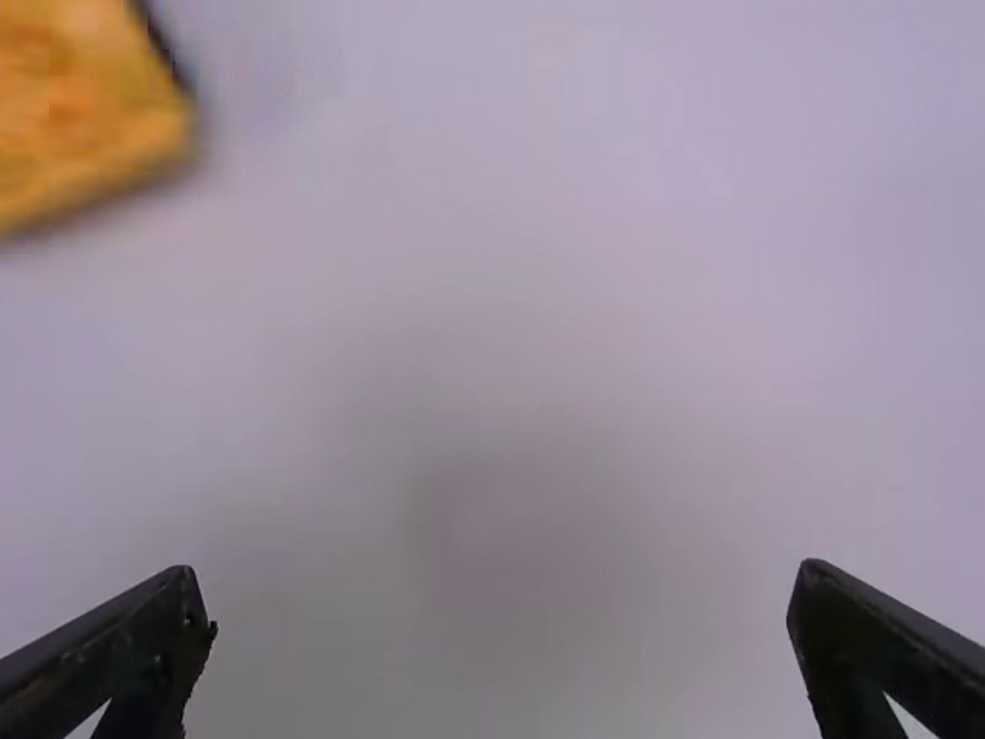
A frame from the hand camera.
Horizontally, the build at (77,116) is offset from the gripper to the left.
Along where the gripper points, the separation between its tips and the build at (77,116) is 2.0 in.
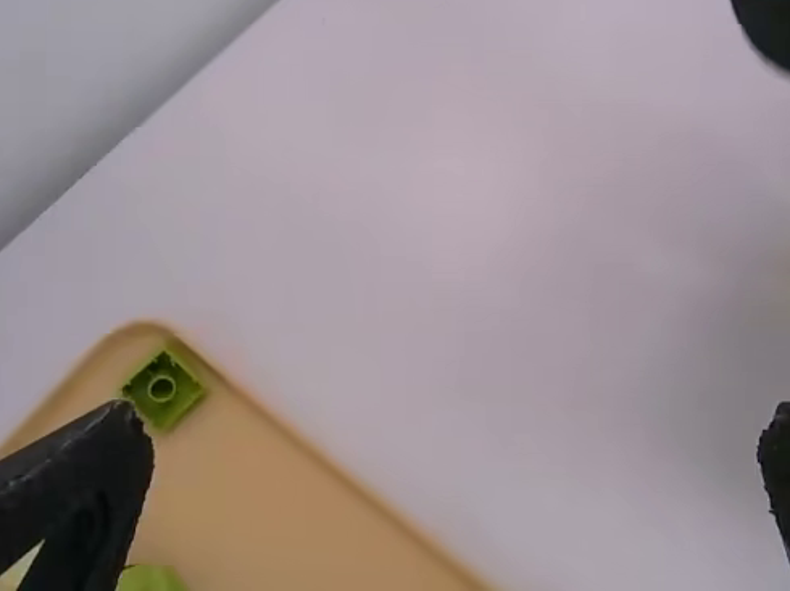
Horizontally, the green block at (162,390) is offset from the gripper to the left.
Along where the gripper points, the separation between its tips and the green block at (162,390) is 7.4 in.
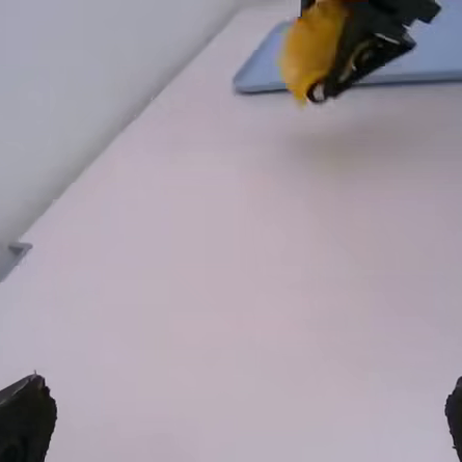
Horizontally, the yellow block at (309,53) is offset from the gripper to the right.
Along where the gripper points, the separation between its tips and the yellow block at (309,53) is 12.5 in.
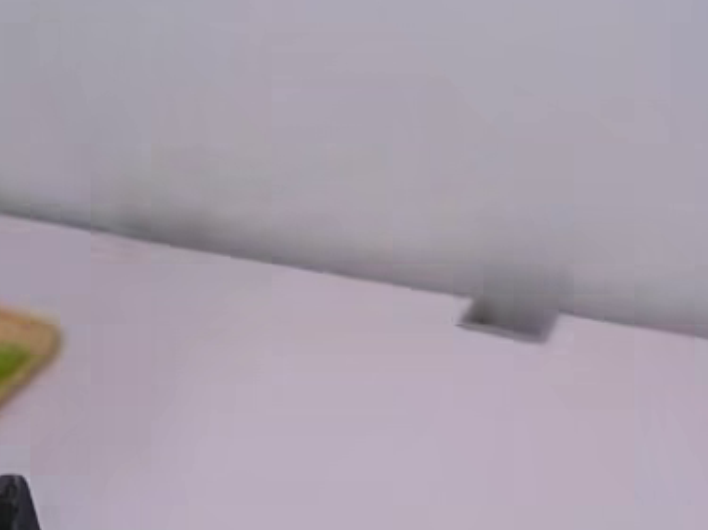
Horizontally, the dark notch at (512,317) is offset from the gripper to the right.
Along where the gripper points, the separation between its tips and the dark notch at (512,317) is 15.1 in.
